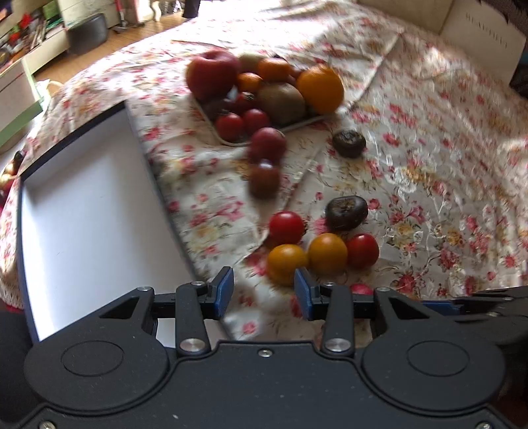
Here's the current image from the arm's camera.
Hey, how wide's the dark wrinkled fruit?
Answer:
4.3 cm
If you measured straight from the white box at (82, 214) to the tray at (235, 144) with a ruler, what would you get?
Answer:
20.9 cm
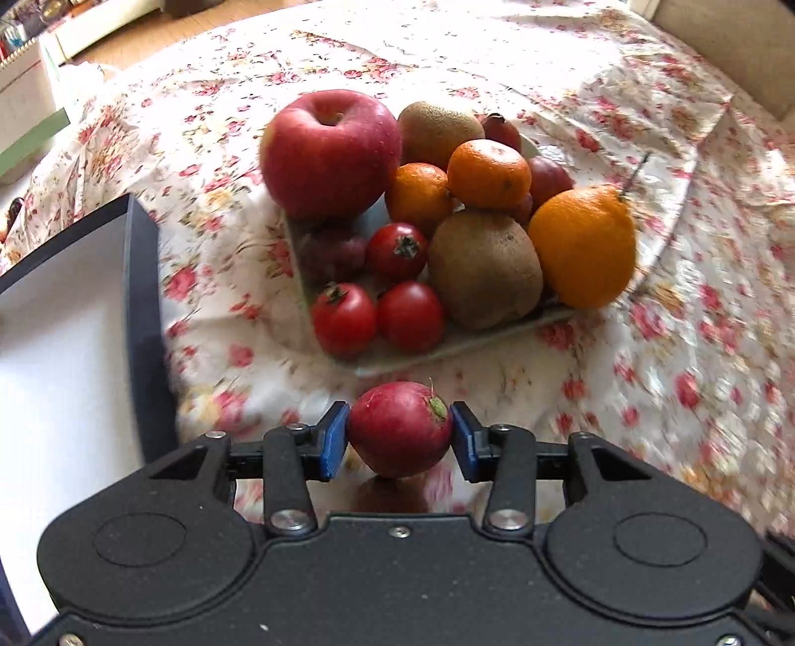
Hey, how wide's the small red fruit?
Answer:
3.5 cm
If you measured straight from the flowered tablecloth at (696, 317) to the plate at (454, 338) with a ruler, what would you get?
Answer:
18.7 cm
